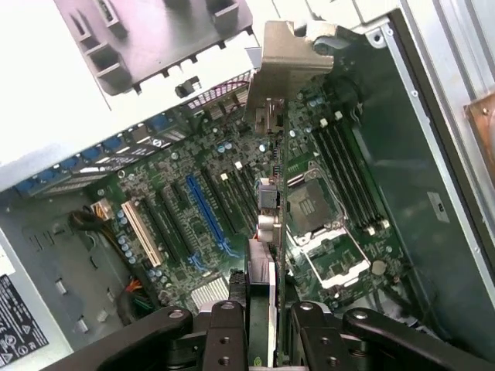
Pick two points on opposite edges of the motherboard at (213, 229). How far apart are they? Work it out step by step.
True size ≈ 32.1 cm
Endpoints: (128, 260), (370, 173)
Apparent size = sqrt((370 - 128)^2 + (260 - 173)^2) = 257 px
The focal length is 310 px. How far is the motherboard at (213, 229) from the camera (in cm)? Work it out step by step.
Depth = focal length * true size / apparent size = 310 * 32.1 / 257 = 38.7 cm
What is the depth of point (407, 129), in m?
0.256
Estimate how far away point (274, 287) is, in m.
0.123
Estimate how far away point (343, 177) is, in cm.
38.4
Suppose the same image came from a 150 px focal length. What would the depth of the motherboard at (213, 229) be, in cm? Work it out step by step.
Depth = focal length * true size / apparent size = 150 * 32.1 / 257 = 18.7 cm
